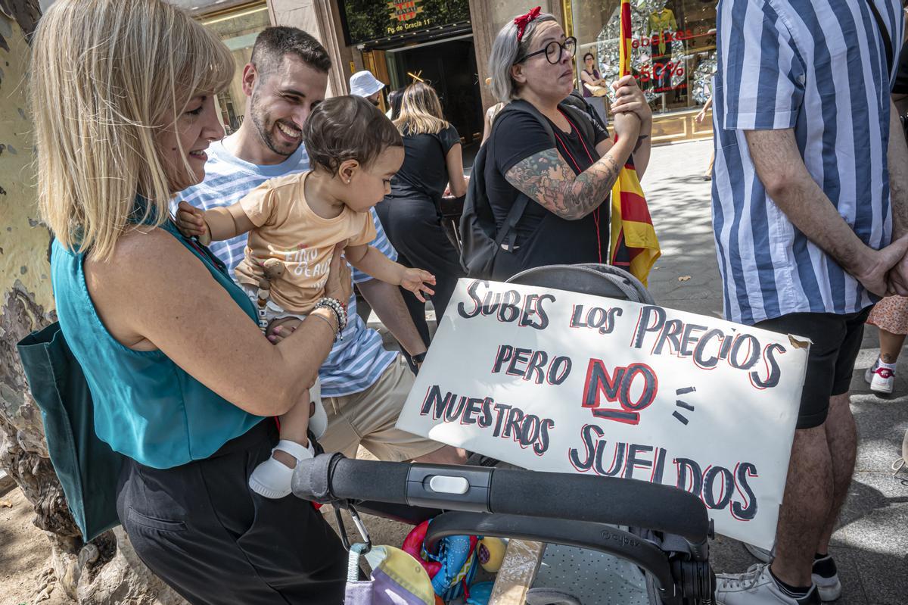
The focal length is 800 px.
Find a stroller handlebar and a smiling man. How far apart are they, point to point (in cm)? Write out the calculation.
Stroller handlebar: pixel (507, 494), depth ≈ 91.0 cm
Smiling man: pixel (280, 154), depth ≈ 184.5 cm
Gap across the image ≈ 72.9 cm
Depth gap = 184.5 − 91.0 = 93.5 cm
Straight-line distance = √(gap across the image² + depth gap²) = √(72.9² + 93.5²) = 118.6 cm
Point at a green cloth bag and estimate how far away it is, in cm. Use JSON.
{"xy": [73, 431], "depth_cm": 136.4}
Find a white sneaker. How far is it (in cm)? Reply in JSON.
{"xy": [757, 589], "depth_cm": 175.3}
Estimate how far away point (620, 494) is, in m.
0.887
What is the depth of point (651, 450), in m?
1.281
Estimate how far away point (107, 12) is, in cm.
111.8
